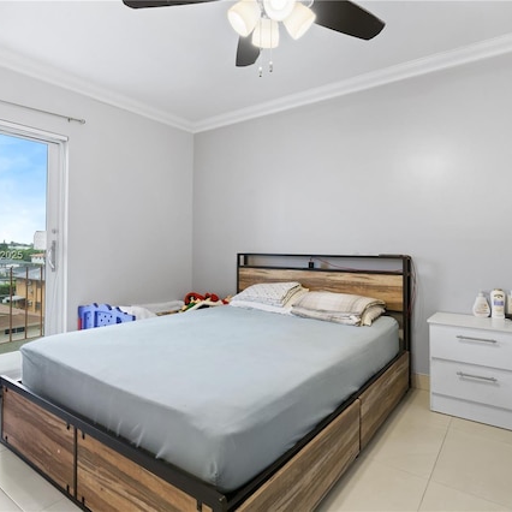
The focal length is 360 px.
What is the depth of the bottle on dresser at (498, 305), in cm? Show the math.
Edge pixels: (498, 288), (497, 318)
True size ≈ 21.1 cm
Size in pixels = √((498 - 497)² + (318 - 288)²) = 30 px
Depth = focal length · true size / size in pixels = 360 · 21.1 / 30 = 253.2 cm
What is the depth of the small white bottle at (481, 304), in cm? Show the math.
Edge pixels: (481, 292), (481, 317)
True size ≈ 18.7 cm
Size in pixels = 317 - 292 = 25 px
Depth = focal length · true size / size in pixels = 360 · 18.7 / 25 = 269.3 cm
